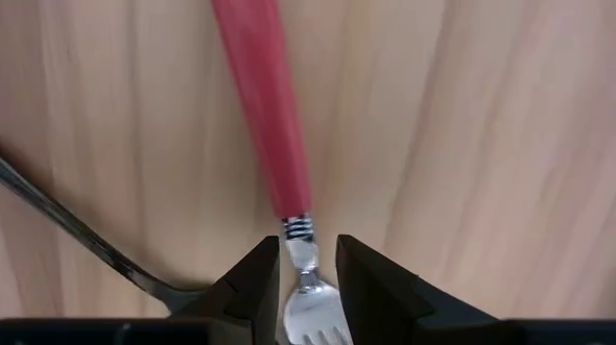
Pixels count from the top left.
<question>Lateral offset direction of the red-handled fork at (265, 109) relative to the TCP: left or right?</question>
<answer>left</answer>
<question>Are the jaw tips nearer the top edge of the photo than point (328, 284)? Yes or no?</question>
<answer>yes</answer>
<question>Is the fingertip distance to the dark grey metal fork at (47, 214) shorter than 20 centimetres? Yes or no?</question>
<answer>yes</answer>
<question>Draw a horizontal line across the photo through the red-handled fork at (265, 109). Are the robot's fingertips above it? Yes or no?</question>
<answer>no</answer>
